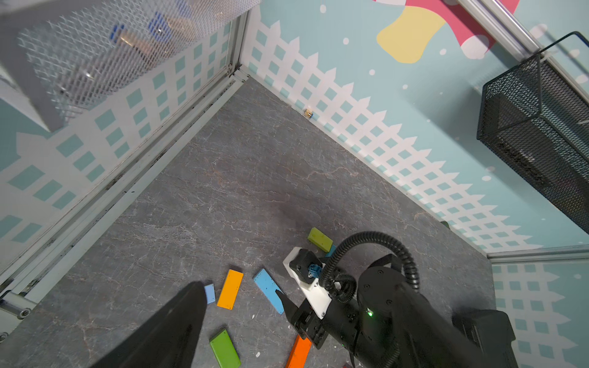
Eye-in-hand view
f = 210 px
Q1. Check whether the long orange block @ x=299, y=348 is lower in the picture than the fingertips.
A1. Yes.

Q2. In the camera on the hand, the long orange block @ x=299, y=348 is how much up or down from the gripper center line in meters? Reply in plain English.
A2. Estimate: 0.372 metres down.

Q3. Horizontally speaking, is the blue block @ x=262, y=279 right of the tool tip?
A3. No

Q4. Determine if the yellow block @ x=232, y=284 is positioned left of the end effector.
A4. Yes

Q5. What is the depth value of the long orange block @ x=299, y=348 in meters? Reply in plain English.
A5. 0.403 metres or so.

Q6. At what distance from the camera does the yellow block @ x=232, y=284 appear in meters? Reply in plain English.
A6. Maybe 0.392 metres.

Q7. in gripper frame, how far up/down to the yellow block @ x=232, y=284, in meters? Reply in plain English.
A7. It's 0.257 metres down.

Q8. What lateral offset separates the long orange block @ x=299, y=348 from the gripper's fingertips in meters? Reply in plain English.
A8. About 0.005 metres right.

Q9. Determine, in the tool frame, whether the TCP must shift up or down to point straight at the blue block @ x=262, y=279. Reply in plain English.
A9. Go down.

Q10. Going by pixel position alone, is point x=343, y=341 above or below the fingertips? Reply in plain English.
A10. In the photo, point x=343, y=341 is below the fingertips.

